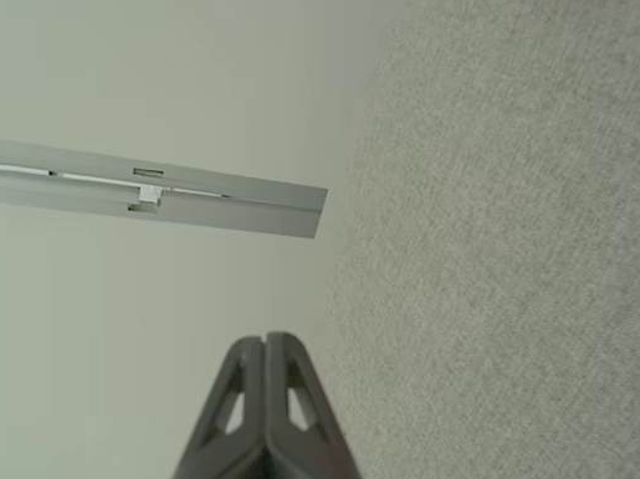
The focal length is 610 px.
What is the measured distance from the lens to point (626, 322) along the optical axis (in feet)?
0.549

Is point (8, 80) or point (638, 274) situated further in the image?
point (8, 80)

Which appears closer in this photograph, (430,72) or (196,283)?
(430,72)

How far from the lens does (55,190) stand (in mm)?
710

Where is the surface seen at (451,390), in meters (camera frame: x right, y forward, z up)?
(0.050, 0.235, -0.057)

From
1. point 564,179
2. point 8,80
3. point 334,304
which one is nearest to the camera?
point 564,179

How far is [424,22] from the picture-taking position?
1.025 feet

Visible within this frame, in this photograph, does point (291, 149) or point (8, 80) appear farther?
point (291, 149)

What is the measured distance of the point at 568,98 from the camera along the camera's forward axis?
20.2 cm

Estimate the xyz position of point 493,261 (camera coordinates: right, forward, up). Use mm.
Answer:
(60, 222, -8)

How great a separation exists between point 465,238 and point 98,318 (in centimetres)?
67.5

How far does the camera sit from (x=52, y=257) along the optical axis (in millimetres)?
749

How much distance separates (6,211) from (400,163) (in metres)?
0.577

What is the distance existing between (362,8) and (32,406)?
700 millimetres

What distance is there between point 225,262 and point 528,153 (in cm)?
62.0

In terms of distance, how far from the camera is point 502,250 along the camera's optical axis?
0.220 metres

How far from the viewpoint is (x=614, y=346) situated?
170 mm

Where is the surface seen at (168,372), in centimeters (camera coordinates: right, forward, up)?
(-22.2, 87.1, -19.6)

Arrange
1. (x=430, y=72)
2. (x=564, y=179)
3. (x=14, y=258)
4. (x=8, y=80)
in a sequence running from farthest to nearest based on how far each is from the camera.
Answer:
(x=14, y=258), (x=8, y=80), (x=430, y=72), (x=564, y=179)

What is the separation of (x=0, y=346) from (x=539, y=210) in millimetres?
794

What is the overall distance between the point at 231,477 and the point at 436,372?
184mm

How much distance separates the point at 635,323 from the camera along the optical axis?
0.542 ft

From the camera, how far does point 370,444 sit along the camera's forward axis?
29.3 centimetres
